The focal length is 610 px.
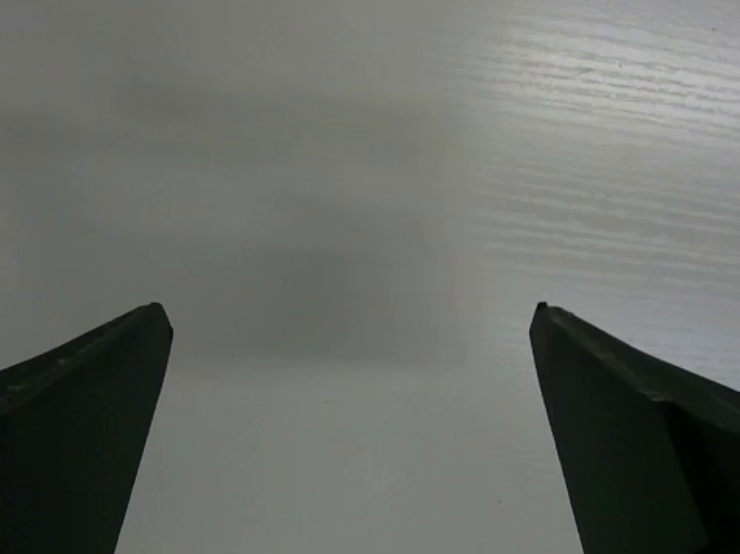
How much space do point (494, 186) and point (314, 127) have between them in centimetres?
6.5

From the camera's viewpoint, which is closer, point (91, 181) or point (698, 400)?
point (698, 400)

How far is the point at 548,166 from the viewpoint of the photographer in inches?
8.13

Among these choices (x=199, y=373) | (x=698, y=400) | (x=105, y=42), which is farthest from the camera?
(x=199, y=373)

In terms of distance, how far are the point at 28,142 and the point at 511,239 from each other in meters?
0.171

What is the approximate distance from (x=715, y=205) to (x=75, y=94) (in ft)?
0.731

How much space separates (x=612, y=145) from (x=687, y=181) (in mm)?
30

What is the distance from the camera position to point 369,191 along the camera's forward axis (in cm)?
21.1

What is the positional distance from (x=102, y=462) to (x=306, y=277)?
0.379ft

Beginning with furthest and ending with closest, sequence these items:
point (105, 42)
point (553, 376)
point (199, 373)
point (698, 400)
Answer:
point (199, 373) → point (105, 42) → point (553, 376) → point (698, 400)

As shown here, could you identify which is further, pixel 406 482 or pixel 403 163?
pixel 406 482

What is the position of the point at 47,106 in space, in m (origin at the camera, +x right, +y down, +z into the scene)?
(-0.109, -0.058, 0.204)

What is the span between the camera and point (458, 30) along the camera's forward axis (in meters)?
0.192

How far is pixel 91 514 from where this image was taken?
4.39 inches

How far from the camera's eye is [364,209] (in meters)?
0.213

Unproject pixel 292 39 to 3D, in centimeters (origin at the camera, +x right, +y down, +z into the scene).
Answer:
(-2.5, -7.7, 19.5)

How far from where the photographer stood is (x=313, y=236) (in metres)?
0.217

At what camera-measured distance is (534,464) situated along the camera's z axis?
0.248 metres

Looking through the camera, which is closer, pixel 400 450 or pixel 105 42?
pixel 105 42

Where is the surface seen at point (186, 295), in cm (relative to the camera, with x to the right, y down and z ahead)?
(-6.7, 0.7, 22.6)

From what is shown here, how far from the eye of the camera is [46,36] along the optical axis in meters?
0.196

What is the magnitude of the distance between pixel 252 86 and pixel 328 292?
0.077m

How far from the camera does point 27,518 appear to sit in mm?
91
